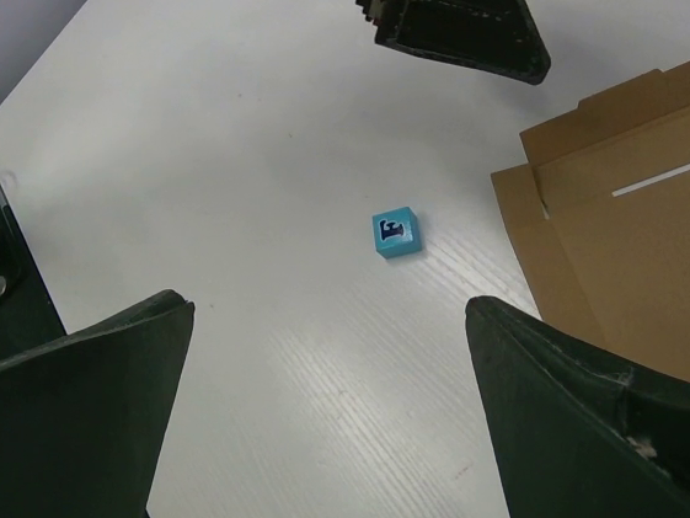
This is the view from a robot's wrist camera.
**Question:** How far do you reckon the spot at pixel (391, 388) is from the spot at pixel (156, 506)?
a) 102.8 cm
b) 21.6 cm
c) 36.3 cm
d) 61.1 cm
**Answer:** b) 21.6 cm

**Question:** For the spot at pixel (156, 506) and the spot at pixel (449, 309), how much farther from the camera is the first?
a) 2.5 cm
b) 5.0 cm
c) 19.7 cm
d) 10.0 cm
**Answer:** b) 5.0 cm

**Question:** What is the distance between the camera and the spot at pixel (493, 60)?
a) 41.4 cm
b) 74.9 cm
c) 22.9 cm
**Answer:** c) 22.9 cm

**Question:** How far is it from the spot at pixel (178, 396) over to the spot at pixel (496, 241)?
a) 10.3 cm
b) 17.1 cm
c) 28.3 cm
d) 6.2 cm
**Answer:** c) 28.3 cm

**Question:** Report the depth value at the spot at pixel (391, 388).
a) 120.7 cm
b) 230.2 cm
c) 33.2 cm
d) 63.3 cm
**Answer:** c) 33.2 cm

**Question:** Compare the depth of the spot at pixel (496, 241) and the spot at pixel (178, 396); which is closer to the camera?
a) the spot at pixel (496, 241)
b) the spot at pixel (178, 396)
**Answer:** a) the spot at pixel (496, 241)

